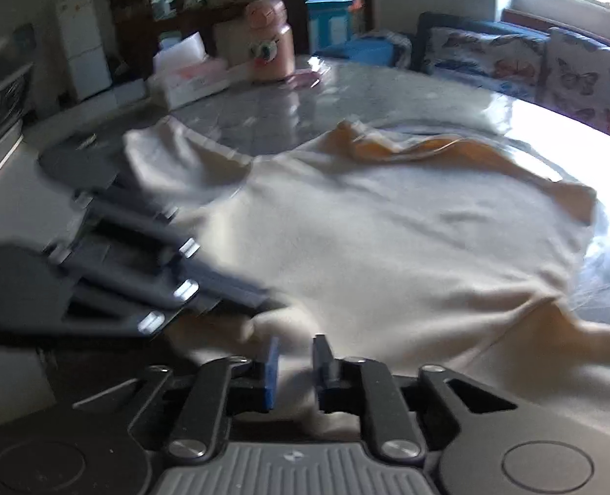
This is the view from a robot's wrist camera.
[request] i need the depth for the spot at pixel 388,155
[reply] ~340 mm.
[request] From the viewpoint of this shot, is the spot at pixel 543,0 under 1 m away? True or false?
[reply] False.
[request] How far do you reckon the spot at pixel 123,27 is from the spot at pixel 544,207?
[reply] ~5101 mm.
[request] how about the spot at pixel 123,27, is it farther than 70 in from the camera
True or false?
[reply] True.
